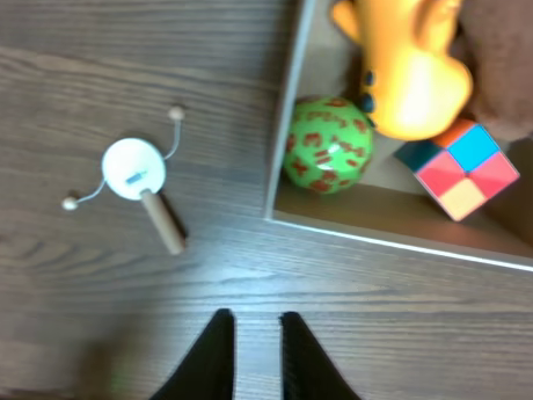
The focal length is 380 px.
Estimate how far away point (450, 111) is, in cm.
23.3
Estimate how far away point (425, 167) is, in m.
0.249
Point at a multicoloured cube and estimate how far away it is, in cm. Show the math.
Location: (459, 164)
Endpoints: (426, 188), (491, 138)
Span in pixels = √((491 − 426)² + (188 − 138)²) = 82 px
Real span ≈ 5.0 cm
Depth = focal length × real span ÷ span in pixels = 380 × 5.0 ÷ 82 = 23.2 cm
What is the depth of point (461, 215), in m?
0.259
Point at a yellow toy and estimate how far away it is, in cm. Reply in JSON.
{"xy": [396, 21], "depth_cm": 20.5}
